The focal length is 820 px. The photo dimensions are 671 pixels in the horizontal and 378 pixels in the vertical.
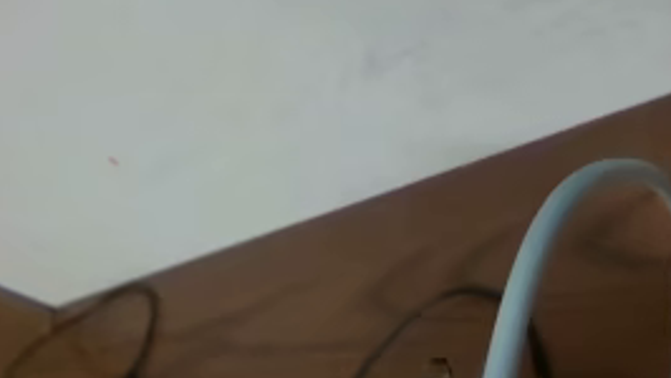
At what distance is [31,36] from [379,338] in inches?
13.59

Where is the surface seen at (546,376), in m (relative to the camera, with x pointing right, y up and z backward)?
(0.144, -0.128, -0.546)

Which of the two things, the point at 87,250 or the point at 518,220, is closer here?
the point at 518,220

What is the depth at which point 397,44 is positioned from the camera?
1.868ft

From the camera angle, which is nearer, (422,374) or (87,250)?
(422,374)

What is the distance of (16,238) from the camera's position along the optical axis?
3.001ft

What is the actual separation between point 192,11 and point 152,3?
0.087 feet

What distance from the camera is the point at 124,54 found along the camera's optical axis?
61.9cm

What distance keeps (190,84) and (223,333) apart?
10.92 inches

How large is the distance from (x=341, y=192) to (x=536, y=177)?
0.639ft

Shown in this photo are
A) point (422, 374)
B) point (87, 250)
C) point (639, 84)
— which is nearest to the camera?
point (639, 84)

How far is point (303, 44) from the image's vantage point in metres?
0.583

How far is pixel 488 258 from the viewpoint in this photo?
627 millimetres

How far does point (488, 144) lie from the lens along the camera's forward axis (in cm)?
66.1

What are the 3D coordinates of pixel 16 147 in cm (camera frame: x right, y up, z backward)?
(-27.1, 3.7, -75.2)

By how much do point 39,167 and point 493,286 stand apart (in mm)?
426

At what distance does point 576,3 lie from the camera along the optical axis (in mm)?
511

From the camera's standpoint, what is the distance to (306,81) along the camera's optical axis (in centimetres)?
62.0

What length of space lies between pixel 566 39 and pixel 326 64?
173mm

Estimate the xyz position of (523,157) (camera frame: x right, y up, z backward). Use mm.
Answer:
(153, 25, -647)

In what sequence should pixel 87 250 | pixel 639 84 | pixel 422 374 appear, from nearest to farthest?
pixel 639 84, pixel 422 374, pixel 87 250

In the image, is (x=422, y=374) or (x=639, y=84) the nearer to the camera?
(x=639, y=84)

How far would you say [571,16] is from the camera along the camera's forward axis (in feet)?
1.717
